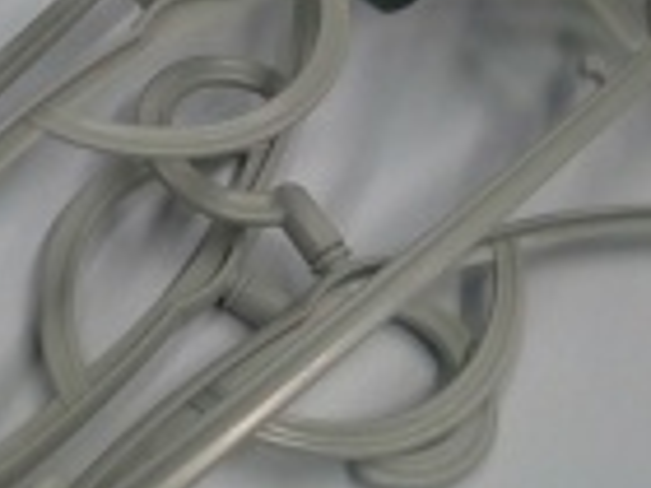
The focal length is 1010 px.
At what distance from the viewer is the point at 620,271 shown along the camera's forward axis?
36.0 centimetres

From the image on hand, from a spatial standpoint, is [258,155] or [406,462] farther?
[258,155]

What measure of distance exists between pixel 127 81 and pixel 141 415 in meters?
0.130

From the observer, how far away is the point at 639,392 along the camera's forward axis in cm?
33.1

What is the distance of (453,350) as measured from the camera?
31.5cm

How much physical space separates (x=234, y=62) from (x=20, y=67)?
7.6 centimetres

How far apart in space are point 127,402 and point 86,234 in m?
0.055

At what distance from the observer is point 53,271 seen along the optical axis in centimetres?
29.2

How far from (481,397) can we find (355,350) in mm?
37

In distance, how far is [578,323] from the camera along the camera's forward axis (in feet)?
1.119

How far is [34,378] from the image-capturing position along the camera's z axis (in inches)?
10.80

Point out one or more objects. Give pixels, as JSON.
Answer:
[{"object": "hangers", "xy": [239, 248]}]

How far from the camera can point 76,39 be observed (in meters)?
0.356

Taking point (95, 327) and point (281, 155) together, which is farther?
point (281, 155)

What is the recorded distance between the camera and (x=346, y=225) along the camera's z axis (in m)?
0.338

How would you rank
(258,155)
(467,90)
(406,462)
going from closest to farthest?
(406,462), (258,155), (467,90)

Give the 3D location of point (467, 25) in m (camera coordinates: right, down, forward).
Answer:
(0.056, -0.089, 0.419)

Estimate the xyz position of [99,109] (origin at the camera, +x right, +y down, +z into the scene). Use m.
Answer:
(-0.077, -0.046, 0.338)
